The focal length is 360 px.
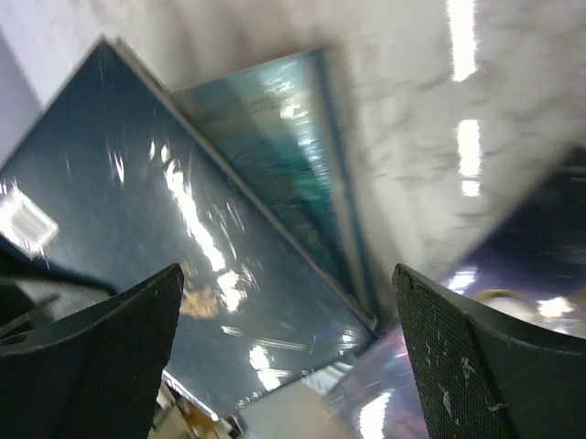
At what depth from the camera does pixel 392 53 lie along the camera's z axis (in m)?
0.16

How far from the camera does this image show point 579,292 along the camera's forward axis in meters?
0.13

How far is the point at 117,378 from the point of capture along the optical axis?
0.09 meters

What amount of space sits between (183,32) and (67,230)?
164mm

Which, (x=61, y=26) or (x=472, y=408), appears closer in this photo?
(x=472, y=408)

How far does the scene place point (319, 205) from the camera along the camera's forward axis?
0.21m

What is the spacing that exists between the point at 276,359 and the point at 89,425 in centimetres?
16.5

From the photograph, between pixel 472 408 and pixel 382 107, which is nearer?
pixel 472 408

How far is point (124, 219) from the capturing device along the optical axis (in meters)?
0.21

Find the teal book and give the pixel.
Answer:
[284,156]

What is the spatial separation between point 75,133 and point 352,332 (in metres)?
0.20

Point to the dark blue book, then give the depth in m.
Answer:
[183,256], 0.212 m

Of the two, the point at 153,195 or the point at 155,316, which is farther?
the point at 153,195

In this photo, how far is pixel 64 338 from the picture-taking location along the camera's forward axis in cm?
7.6

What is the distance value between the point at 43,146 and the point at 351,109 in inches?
6.74

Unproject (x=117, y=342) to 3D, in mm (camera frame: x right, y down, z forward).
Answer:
(-45, 32, 92)

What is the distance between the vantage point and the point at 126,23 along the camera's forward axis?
1.027ft

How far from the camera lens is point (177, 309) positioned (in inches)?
5.58

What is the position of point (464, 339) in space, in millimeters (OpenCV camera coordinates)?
(43, 30, 88)
